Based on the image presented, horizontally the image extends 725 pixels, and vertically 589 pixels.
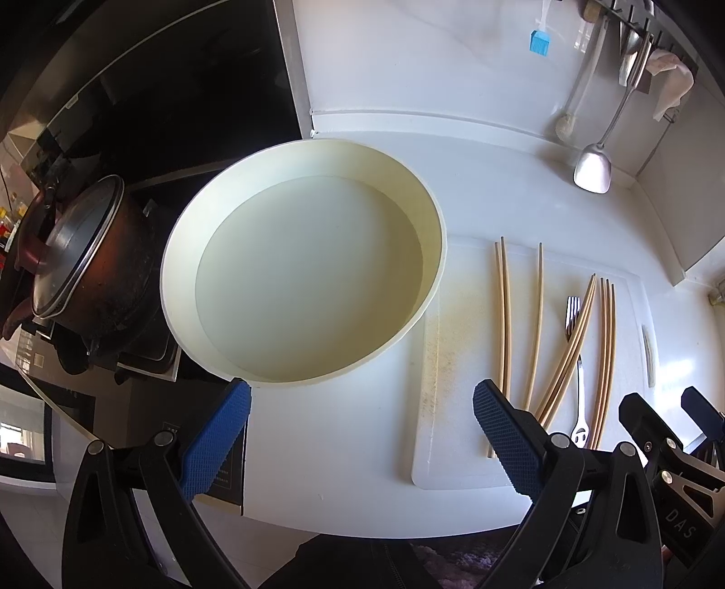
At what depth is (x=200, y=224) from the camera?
287 millimetres

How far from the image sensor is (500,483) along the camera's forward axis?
203 millimetres

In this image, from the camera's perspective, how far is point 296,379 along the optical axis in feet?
0.786

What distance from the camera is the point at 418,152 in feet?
1.292

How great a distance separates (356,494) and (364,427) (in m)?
0.068

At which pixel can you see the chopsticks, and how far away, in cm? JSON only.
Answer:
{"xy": [538, 327], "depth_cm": 25.7}

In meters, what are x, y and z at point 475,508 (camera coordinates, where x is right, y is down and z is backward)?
(0.109, 0.199, -0.199)

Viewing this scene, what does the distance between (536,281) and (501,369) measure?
4.80 inches

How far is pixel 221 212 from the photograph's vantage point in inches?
12.23

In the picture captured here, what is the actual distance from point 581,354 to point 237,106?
0.566 m

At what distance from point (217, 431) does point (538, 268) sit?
1.149ft

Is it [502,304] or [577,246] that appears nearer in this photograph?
[502,304]

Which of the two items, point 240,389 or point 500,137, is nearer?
point 240,389

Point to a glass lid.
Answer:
(72, 240)

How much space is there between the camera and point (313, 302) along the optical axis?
0.887ft

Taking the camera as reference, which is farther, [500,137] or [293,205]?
[500,137]

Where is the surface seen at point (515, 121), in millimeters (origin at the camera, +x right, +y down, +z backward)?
(274, -326, -365)

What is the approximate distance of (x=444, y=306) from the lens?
0.908 ft

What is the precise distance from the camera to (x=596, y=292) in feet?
0.903
